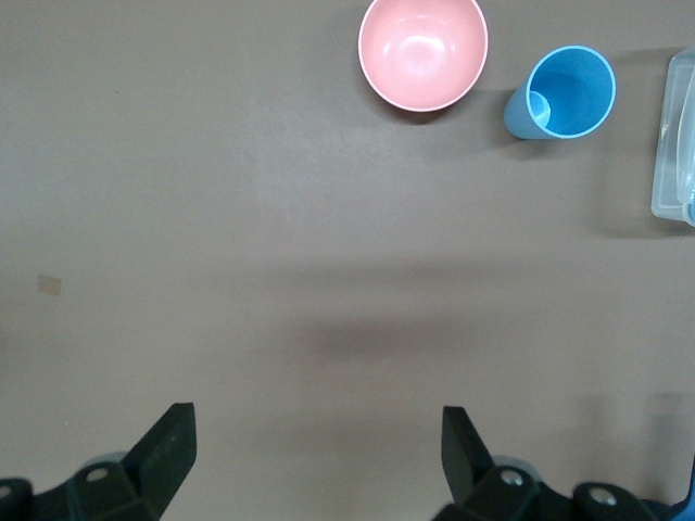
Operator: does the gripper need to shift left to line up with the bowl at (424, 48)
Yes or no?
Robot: No
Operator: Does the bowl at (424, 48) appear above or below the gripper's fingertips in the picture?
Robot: Above
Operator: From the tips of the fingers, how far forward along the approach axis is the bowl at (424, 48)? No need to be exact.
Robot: Approx. 34 cm
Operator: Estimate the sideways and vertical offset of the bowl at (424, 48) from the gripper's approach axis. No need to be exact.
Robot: Right by 10 cm and up by 26 cm
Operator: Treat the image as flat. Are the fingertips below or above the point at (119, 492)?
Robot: Above
